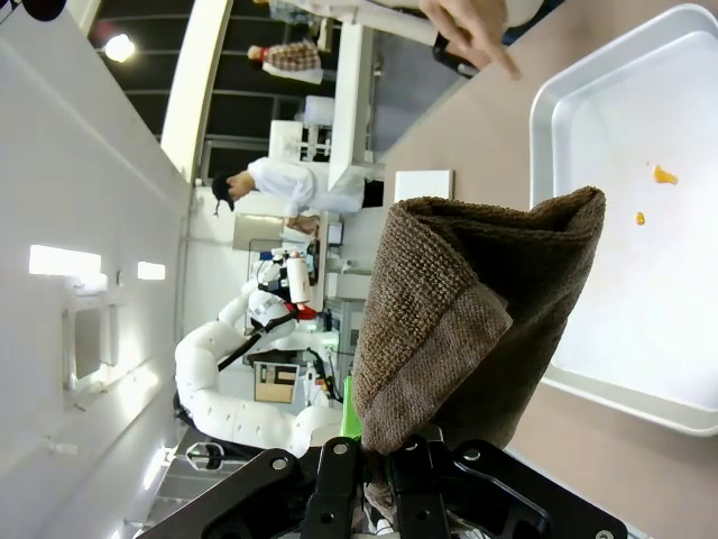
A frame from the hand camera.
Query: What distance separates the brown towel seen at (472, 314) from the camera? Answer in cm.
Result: ~9.1 centimetres
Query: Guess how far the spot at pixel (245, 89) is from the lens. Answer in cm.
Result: ~597.7 centimetres
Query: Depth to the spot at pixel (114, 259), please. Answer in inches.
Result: ~124.5 inches
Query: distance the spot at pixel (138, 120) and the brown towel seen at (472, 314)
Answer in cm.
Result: ~419.4 centimetres
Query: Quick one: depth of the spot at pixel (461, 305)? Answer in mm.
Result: ~91 millimetres
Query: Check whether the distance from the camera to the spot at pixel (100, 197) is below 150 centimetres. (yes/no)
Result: no
